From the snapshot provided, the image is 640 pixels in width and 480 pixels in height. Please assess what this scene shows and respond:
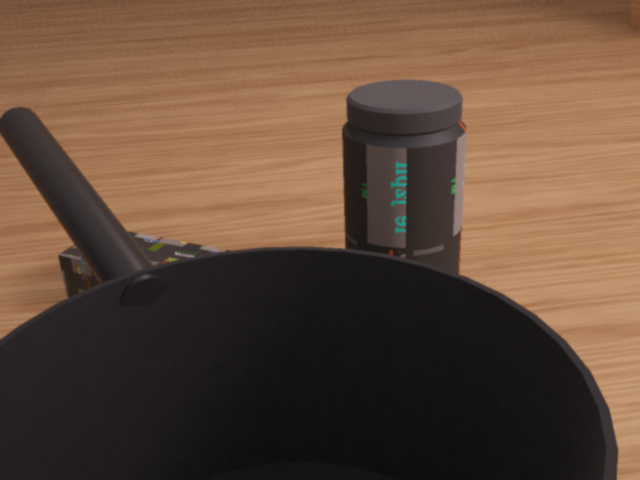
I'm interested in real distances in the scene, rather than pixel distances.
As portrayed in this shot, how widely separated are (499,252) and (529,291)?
58 mm

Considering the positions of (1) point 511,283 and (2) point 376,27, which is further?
(2) point 376,27

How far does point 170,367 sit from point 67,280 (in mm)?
203

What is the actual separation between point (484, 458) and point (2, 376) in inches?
7.26

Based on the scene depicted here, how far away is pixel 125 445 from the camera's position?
324 mm

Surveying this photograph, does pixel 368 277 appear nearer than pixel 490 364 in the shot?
No

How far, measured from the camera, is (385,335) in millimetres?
323

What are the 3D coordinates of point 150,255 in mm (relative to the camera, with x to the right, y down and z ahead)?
(-107, 10, 486)

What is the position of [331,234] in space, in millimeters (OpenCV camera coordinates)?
(9, -4, 594)

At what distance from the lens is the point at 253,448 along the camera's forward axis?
0.358m

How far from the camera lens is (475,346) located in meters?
0.294

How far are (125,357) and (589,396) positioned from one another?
179mm

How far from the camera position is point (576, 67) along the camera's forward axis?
1.029 metres

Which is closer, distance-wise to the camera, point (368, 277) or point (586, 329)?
point (368, 277)

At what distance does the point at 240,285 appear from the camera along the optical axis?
322 millimetres

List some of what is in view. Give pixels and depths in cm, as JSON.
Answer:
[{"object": "jar", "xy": [405, 171], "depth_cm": 41.6}]

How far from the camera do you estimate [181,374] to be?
329 millimetres

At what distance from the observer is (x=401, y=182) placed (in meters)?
0.419
